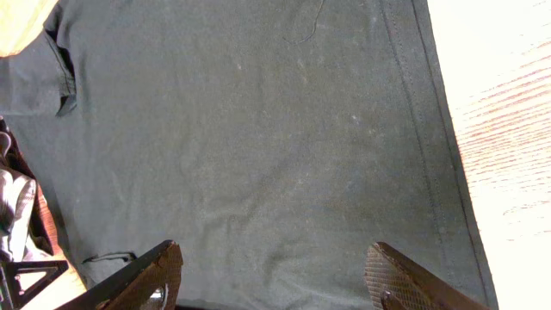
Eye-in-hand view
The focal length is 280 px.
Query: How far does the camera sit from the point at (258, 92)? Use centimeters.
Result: 24.4
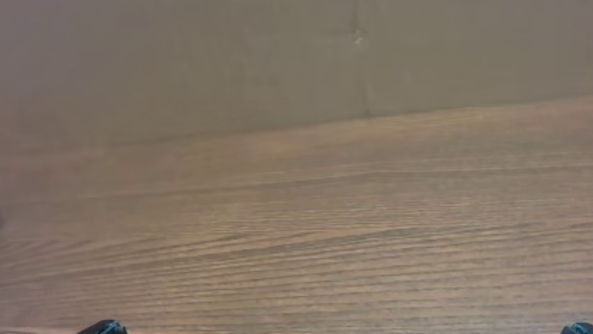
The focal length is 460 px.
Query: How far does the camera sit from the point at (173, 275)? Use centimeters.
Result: 43.1
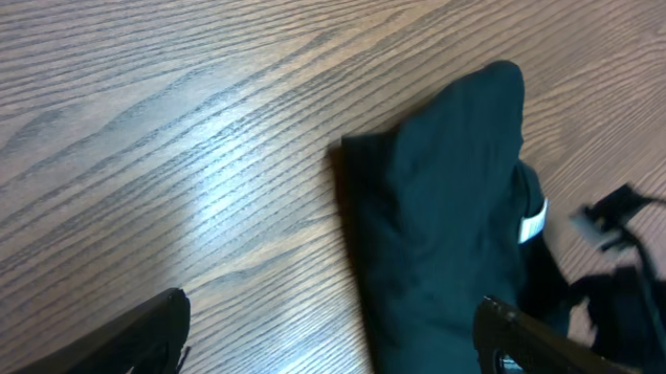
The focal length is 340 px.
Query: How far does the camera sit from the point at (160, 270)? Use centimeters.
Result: 20.2
